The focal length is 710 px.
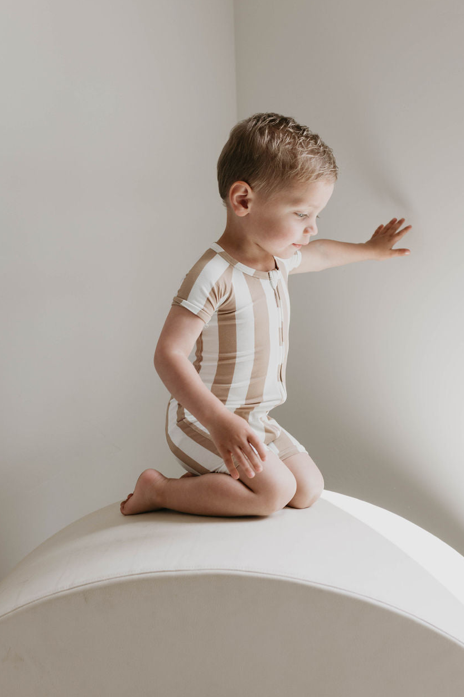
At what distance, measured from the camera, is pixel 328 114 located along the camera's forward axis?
5.31 ft

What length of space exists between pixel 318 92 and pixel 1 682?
53.0 inches

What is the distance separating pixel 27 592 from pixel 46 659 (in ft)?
0.32

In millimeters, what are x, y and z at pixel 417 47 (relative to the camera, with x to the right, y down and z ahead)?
(367, -596, 1388)

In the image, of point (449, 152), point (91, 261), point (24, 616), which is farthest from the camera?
point (91, 261)

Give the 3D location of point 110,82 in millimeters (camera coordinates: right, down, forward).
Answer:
(-272, -593, 1588)

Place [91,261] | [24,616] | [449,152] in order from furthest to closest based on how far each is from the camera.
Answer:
[91,261]
[449,152]
[24,616]

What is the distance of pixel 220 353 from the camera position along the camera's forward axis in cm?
133

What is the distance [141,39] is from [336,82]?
462 mm

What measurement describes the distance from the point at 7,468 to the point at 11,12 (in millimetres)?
921

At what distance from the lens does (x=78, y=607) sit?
103cm

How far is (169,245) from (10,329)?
0.48 metres

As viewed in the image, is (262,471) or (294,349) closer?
(262,471)

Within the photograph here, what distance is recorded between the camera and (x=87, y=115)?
5.10 feet

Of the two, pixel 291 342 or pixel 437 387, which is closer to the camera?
pixel 437 387

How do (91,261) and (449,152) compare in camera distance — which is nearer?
(449,152)

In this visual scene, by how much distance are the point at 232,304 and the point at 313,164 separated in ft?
0.93

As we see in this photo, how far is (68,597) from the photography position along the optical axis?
1024mm

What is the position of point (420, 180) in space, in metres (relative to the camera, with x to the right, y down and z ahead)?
(0.38, -0.34, 1.42)

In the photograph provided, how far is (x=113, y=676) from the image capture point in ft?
3.42

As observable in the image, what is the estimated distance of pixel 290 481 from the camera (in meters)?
1.21

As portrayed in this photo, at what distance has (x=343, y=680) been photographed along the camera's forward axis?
1.01m

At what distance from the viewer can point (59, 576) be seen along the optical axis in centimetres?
107
